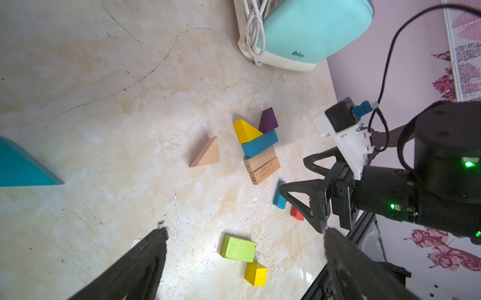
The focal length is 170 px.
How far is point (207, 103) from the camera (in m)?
0.300
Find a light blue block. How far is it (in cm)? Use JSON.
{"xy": [259, 144], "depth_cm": 33.8}
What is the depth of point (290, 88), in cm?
45.8
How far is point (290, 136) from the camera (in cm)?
42.6
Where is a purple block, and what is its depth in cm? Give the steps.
Location: (268, 124)
Opposite edges: (263, 111), (269, 130)
Span in the image = sqrt((269 - 263)^2 + (130 - 111)^2) = 20 px
True span ≈ 4.5 cm
Depth = focal length * true span / span in the image = 170 * 4.5 / 20 = 38.2 cm
